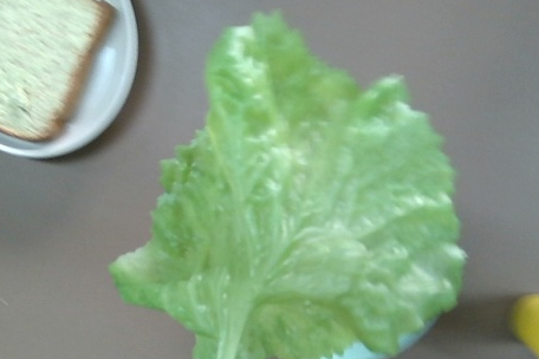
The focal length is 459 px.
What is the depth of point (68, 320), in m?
0.470
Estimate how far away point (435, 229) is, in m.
0.143
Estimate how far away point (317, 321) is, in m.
0.140
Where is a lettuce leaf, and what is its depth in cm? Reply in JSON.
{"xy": [301, 231], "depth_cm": 13.7}
